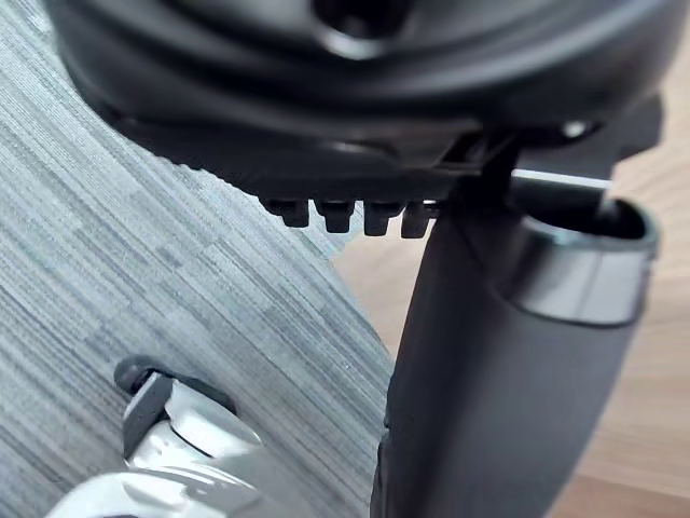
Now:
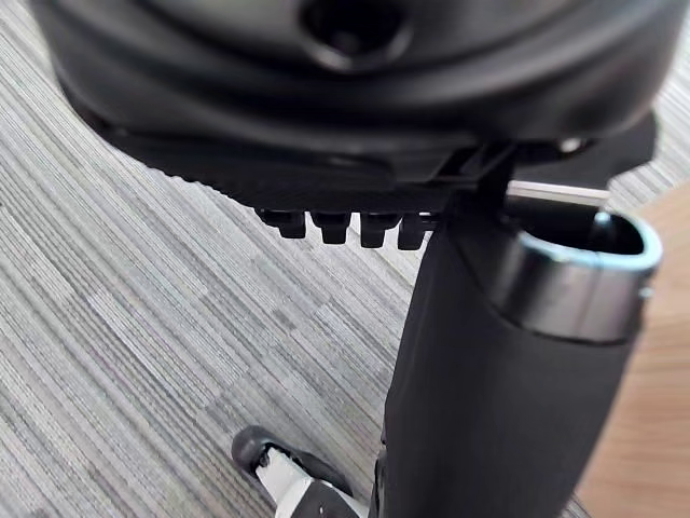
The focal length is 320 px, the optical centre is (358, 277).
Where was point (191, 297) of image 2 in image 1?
[63, 230]
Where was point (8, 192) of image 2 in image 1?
out of view
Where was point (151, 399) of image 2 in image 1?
[24, 331]
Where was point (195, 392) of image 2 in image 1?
[72, 324]
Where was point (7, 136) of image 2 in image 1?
out of view
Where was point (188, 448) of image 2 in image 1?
[67, 376]
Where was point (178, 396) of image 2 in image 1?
[53, 328]
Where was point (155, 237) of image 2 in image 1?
[19, 166]
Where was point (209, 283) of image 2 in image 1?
[84, 216]
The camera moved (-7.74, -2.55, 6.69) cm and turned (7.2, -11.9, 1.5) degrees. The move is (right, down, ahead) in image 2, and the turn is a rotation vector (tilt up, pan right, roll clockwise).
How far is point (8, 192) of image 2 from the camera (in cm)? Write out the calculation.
In image 1: out of view, so can't triangulate
Depth ≈ 50.6 cm
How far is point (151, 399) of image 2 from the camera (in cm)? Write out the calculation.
In image 1: (24, 331)
Lens distortion: small
Corrected for the turn = (24, 331) rotated by (-7.2, 11.9, -1.5) degrees = (135, 368)
Shift in y = 368 − 399 = -31 px
Pixels from centre = 368 − 277 = 91 px
Depth = (focal length × move down − pixels from centre × move ahead) / shift = (320 × (-2.55) − 91 × 6.69) / (-31) = (-816 − 608.79) / (-31) = -1424.79 / (-31) = 46.0 cm
